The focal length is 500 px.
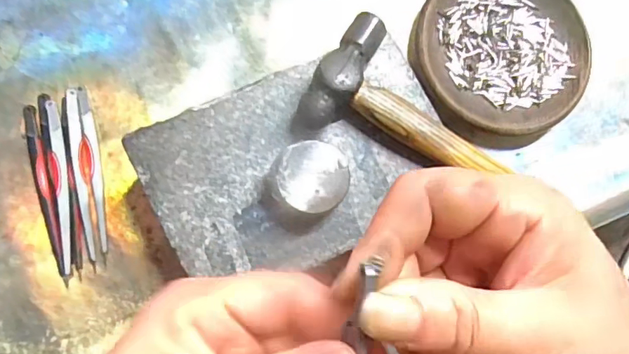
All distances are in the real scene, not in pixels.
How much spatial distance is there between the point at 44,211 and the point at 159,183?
0.315 ft

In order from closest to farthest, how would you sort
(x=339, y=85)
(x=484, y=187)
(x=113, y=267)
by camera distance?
(x=484, y=187), (x=339, y=85), (x=113, y=267)

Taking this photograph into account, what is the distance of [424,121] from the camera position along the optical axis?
0.24 meters

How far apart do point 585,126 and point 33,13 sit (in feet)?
1.24

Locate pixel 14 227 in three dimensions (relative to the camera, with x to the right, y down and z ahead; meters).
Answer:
(-0.175, 0.029, 0.289)

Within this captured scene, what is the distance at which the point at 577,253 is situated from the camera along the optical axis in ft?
0.50

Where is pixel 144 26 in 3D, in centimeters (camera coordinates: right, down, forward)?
(-10.8, -9.6, 31.6)

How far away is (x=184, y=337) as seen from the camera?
0.15m

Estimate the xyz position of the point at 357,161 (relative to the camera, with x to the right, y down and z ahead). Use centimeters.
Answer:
(2.2, -0.8, 25.2)

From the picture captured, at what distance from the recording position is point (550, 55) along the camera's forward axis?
1.073 ft

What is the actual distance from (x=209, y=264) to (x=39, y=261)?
118 mm

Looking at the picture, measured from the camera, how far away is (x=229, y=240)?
0.24 metres

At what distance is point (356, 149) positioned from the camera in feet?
0.83

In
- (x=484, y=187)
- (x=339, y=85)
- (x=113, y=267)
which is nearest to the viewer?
(x=484, y=187)

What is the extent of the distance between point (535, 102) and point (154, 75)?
0.24m

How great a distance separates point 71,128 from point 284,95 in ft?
0.45

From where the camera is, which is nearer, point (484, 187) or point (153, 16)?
point (484, 187)

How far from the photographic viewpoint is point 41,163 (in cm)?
29.4

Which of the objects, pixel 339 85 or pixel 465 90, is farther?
pixel 465 90

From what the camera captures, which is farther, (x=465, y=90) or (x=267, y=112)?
(x=465, y=90)

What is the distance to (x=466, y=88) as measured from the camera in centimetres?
32.1

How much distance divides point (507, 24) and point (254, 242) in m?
0.23

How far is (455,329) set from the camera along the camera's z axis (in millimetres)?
137
